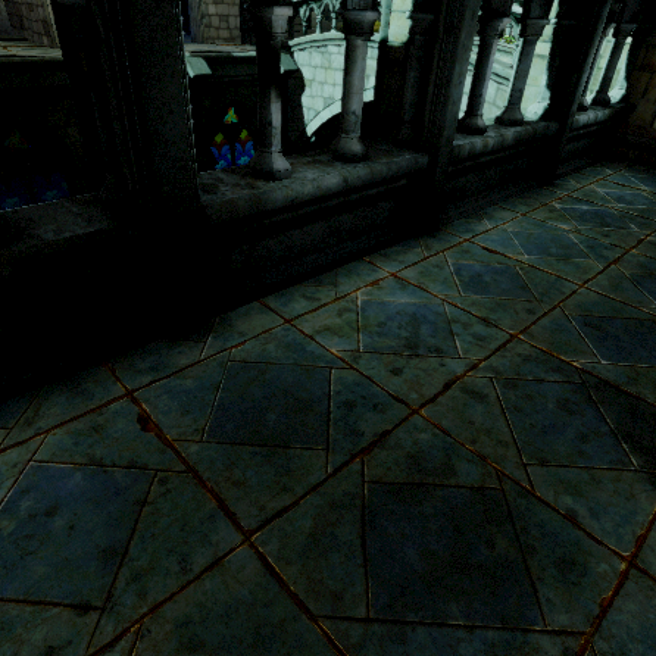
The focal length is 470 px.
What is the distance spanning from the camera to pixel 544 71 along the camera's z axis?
6.75 m

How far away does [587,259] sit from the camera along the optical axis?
5303 mm

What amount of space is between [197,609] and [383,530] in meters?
0.96

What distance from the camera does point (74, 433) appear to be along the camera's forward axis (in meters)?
2.89

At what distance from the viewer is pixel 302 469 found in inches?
109

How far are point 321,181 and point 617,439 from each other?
298cm

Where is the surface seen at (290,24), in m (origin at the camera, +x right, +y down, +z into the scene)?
(-1.22, -9.98, 15.18)

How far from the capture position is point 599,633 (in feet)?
7.02

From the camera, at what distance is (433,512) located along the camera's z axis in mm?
2584

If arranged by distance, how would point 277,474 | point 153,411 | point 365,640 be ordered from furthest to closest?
point 153,411
point 277,474
point 365,640

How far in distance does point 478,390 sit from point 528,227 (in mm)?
3455

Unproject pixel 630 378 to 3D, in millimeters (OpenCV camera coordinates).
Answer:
(2312, 385, 3609)

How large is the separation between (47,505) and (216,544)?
0.94 metres

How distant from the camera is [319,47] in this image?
14.4m

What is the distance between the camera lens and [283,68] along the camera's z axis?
14.8m

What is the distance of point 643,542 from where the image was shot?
8.23 ft

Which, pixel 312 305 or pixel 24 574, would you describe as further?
pixel 312 305

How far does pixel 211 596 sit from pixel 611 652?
5.80 ft

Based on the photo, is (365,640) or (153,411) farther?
(153,411)

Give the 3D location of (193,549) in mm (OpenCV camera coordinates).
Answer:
(-661, 1086, 2347)

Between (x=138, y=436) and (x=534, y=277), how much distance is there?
4.04 m

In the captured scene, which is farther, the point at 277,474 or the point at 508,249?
the point at 508,249

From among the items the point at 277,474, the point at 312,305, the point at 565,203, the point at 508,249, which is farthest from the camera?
the point at 565,203
